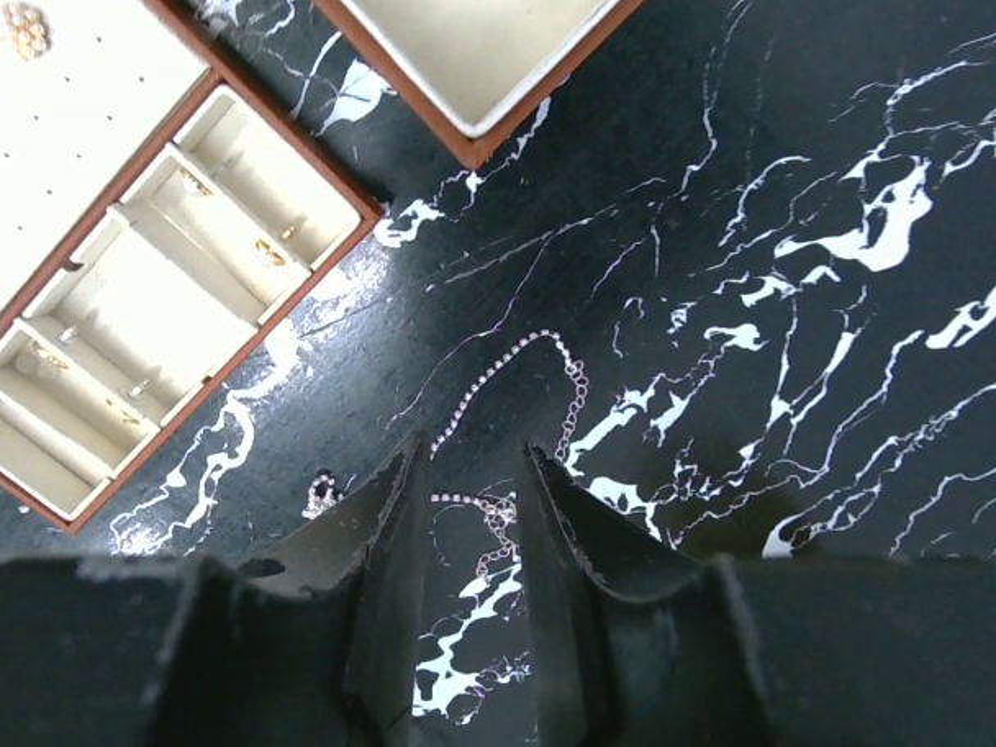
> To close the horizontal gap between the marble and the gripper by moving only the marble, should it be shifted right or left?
Left
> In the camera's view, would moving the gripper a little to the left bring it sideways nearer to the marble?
No
